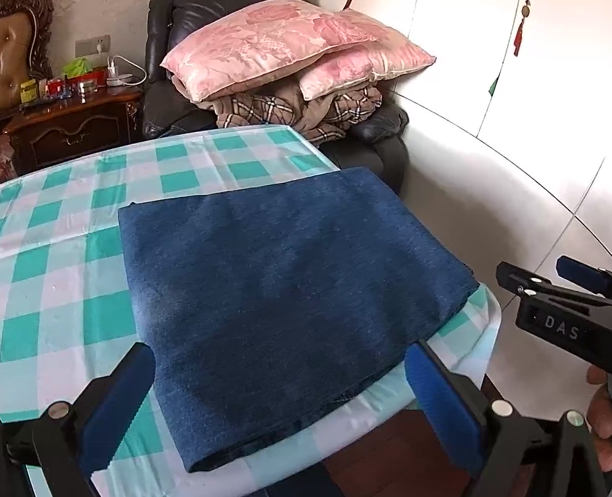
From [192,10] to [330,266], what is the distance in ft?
3.900

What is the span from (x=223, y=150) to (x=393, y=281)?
1.263ft

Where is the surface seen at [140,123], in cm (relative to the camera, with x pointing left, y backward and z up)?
(60.6, -95.2, 47.9)

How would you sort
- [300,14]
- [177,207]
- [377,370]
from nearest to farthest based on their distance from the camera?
[377,370]
[177,207]
[300,14]

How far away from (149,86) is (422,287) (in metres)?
1.161

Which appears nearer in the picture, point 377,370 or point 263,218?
point 377,370

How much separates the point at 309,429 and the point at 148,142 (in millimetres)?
554

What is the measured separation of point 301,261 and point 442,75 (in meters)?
0.939

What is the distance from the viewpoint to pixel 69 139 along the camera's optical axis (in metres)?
0.806

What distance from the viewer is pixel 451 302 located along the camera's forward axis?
0.276 m

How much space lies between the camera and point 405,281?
29.1 centimetres

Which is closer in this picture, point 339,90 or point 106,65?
point 339,90

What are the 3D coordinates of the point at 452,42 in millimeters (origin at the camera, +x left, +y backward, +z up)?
(-499, -750, 678)

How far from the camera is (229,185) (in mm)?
429

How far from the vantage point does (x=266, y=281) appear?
0.273 metres

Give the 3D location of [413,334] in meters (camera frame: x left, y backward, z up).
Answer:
(-0.098, -0.255, -0.076)

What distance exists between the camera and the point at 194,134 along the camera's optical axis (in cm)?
55.3

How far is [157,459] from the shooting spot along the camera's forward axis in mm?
165

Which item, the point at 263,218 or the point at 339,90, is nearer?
the point at 263,218

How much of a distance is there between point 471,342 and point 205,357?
27.1 centimetres

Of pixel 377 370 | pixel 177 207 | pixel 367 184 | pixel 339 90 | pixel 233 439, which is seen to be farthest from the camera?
pixel 339 90

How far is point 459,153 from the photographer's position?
889 millimetres

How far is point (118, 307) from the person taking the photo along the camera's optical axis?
0.829 ft
